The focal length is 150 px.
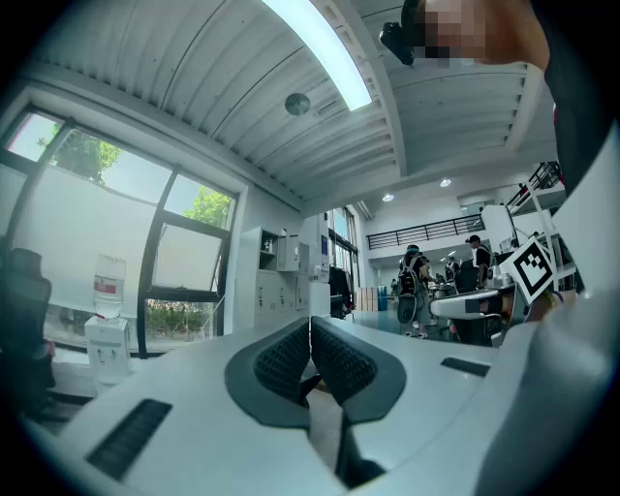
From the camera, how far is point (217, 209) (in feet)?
6.625

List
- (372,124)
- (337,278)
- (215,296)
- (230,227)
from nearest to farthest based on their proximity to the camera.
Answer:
(372,124)
(215,296)
(230,227)
(337,278)

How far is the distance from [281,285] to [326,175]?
6.622 ft

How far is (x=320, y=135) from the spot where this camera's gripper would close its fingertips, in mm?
2183

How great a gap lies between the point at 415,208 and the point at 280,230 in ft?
17.652

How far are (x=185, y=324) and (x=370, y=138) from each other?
3.491 metres

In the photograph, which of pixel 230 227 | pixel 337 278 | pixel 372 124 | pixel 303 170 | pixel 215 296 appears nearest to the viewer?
pixel 372 124

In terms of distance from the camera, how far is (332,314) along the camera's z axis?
3.219 meters

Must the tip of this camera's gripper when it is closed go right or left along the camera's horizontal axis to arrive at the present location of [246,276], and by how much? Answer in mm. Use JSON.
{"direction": "left", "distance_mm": 730}

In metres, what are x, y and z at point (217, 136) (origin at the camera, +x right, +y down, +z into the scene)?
(-1.271, -1.511, 1.517)

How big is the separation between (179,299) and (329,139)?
111.99 inches

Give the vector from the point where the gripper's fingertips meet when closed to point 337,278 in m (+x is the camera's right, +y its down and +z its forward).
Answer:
(0.766, 0.867, 4.012)

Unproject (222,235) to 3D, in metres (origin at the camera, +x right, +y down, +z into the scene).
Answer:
(-1.331, -0.162, 2.012)

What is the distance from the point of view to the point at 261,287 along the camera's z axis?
4.856 ft

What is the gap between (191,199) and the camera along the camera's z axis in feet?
5.506

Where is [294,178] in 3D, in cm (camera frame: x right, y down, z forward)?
(-28.9, -125.3, 254.7)

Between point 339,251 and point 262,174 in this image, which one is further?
point 339,251

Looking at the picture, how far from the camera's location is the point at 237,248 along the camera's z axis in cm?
183.0

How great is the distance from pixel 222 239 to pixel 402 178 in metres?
3.073

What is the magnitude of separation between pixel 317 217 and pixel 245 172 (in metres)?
2.292

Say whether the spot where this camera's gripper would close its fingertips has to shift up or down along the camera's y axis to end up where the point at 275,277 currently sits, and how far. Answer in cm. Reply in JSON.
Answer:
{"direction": "down", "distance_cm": 31.3}

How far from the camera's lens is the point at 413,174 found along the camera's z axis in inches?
79.69

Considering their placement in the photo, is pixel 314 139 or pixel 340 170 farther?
pixel 340 170

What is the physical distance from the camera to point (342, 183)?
2.719m

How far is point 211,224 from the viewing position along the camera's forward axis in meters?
1.925

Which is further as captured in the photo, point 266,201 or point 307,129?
point 266,201

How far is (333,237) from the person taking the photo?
4995 mm
